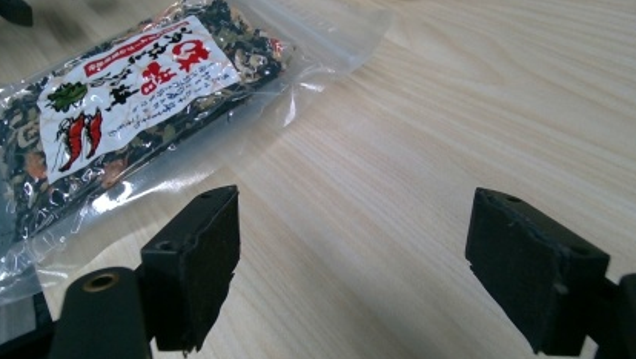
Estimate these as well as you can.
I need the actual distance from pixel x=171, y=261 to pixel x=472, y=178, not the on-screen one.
Roughly 13.1 centimetres.
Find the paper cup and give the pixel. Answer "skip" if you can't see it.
skip
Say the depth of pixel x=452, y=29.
Roughly 20.3 centimetres.
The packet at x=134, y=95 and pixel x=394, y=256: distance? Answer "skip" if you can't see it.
Roughly 17.9 centimetres.
